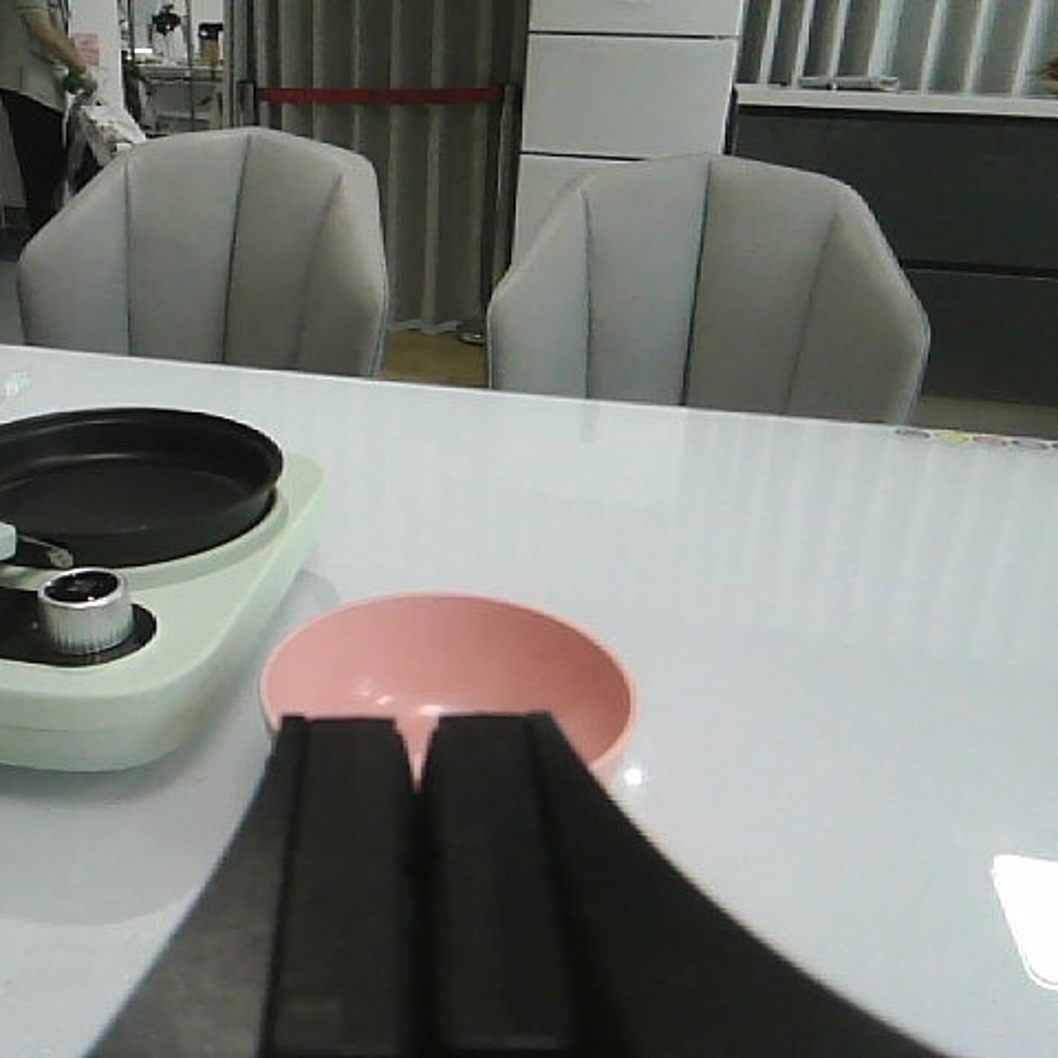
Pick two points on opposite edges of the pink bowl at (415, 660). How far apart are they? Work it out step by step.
Actual span ≈ 13.1 cm
Edges: (263, 680), (633, 689)
Apparent span = sqrt((633 - 263)^2 + (689 - 680)^2) = 370 px
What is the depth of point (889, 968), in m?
0.343
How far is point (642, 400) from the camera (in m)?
1.316
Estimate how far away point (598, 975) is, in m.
0.074
